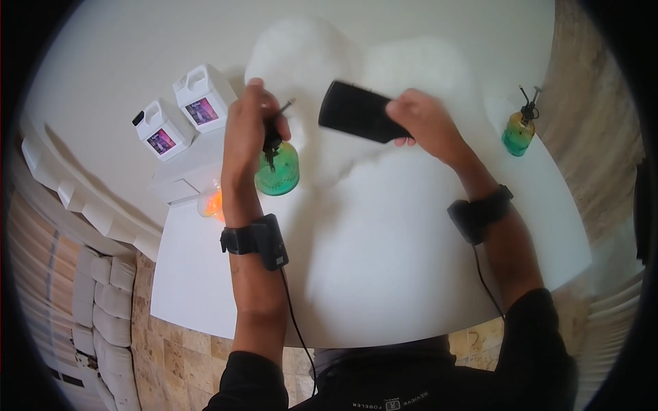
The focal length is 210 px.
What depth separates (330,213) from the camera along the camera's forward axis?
1.325ft

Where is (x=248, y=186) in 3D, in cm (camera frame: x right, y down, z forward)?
(-10.1, -3.1, 24.7)

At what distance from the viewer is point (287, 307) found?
279 mm

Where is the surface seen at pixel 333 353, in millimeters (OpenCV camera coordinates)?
(8, 370, 455)

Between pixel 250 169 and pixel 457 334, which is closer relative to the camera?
pixel 250 169

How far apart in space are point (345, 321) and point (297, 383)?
0.910m

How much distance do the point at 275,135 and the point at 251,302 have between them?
23.7cm

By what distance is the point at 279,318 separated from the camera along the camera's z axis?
0.269 m

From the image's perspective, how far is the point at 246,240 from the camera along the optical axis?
0.831 ft

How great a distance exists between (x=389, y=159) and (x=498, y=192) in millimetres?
248

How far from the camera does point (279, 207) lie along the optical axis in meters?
0.446

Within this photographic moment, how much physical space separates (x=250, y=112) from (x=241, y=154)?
48 mm

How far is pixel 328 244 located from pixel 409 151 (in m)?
0.263

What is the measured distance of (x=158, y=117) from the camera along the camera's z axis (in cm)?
35.4

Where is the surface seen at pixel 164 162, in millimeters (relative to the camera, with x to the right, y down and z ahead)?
(-489, -144, 465)

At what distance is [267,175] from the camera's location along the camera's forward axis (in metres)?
0.304

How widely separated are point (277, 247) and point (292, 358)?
3.180 feet

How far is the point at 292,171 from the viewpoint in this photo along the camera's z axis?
1.020ft

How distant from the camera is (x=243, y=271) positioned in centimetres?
25.7
